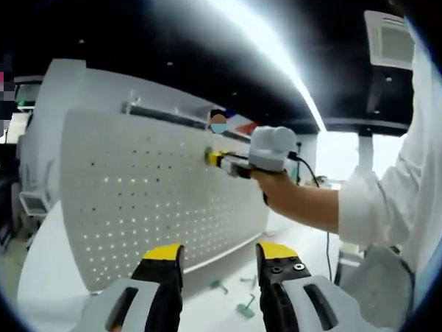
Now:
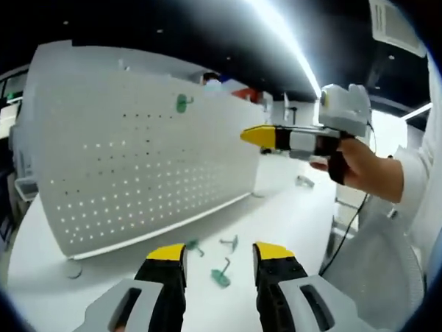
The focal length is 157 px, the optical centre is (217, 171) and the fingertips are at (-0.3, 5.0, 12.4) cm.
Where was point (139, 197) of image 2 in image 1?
[158, 234]
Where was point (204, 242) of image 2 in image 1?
[226, 281]
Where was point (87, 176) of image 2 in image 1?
[110, 210]
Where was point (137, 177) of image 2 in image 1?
[156, 215]
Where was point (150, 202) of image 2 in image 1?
[168, 240]
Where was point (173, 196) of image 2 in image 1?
[191, 234]
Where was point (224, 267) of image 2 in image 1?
[248, 302]
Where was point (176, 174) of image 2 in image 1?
[194, 213]
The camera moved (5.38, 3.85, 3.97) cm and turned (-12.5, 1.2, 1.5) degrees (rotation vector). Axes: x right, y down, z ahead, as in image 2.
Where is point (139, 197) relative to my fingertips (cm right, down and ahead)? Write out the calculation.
In image 1: (158, 234)
Lens distortion: too large to triangulate
Depth by eye ≈ 30.1 cm
Right of the camera ≈ -16.7 cm
Down from the camera ≈ 5.6 cm
Offset = (right, down, depth) - fingertips = (-16.7, 5.6, 30.1) - (-0.3, 5.0, 12.4) = (-16.4, 0.6, 17.7) cm
Would the fingertips close on that exact spot? no
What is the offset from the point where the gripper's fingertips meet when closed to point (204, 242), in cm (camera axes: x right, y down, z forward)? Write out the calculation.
In image 1: (226, 281)
Lens distortion: too large to triangulate
Depth by eye ≈ 34.8 cm
Right of the camera ≈ -3.3 cm
Down from the camera ≈ 17.0 cm
Offset = (right, down, depth) - fingertips = (-3.3, 17.0, 34.8) - (-0.3, 5.0, 12.4) = (-3.0, 12.0, 22.4) cm
Would the fingertips close on that exact spot? no
